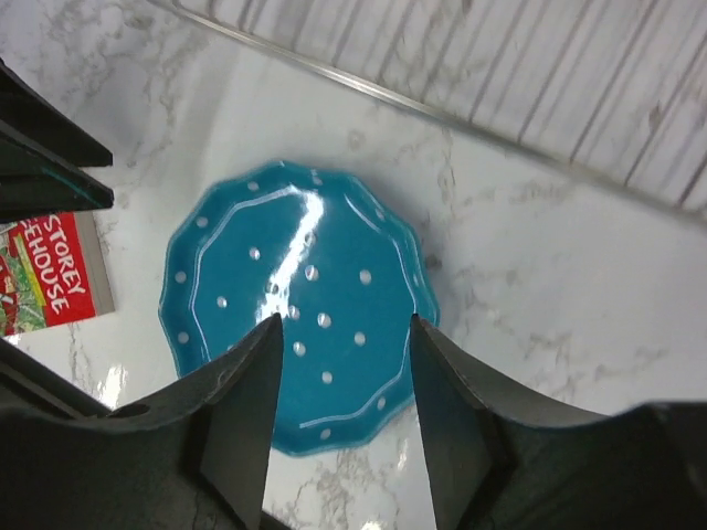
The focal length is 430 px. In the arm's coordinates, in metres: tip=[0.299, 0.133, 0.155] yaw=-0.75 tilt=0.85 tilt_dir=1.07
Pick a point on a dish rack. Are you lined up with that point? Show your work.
Dish rack: pixel (590, 87)
Going straight down, the gripper lands at: (402, 288)
Gap right in the image: about 0.110 m
Gap up in the image: about 0.119 m
Image right, in the arm's axes = (cos(yaw), sin(yaw)) = (cos(-0.75), sin(-0.75)) = (0.732, -0.682)
Image up, in the arm's axes = (-sin(yaw), cos(yaw)) = (0.682, 0.732)
Move = gap right * image right + gap up * image up = 0.110 * (0.732, -0.682) + 0.119 * (0.682, 0.732) = (0.162, 0.012) m
Goal = tip + move = (0.299, 0.133) + (0.162, 0.012) = (0.461, 0.145) m
Length of the move = sqrt(0.162^2 + 0.012^2) = 0.162 m
Lined up (within 0.02 m)? 0.162 >= 0.02, so no
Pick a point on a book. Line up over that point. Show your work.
Book: pixel (55, 284)
Going straight down, the gripper lands at: (402, 288)
Gap right in the image: about -0.276 m
Gap up in the image: about -0.003 m
Image right, in the arm's axes = (cos(yaw), sin(yaw)) = (cos(-0.75), sin(-0.75)) = (0.732, -0.682)
Image up, in the arm's axes = (-sin(yaw), cos(yaw)) = (0.682, 0.732)
Move = gap right * image right + gap up * image up = -0.276 * (0.732, -0.682) + (-0.003) * (0.682, 0.732) = (-0.204, 0.186) m
Goal = tip + move = (0.299, 0.133) + (-0.204, 0.186) = (0.095, 0.319) m
Length of the move = sqrt((-0.204)^2 + 0.186^2) = 0.276 m
Lined up already (within 0.02 m)? 0.276 >= 0.02, so no
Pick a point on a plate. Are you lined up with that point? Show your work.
Plate: pixel (295, 242)
Going straight down, the gripper lands at: (402, 288)
Gap right in the image: about -0.073 m
Gap up in the image: about 0.029 m
Image right, in the arm's axes = (cos(yaw), sin(yaw)) = (cos(-0.75), sin(-0.75)) = (0.732, -0.682)
Image up, in the arm's axes = (-sin(yaw), cos(yaw)) = (0.682, 0.732)
Move = gap right * image right + gap up * image up = -0.073 * (0.732, -0.682) + 0.029 * (0.682, 0.732) = (-0.034, 0.071) m
Goal = tip + move = (0.299, 0.133) + (-0.034, 0.071) = (0.265, 0.204) m
Length of the move = sqrt((-0.034)^2 + 0.071^2) = 0.079 m
Lined up (within 0.02 m)? 0.079 >= 0.02, so no
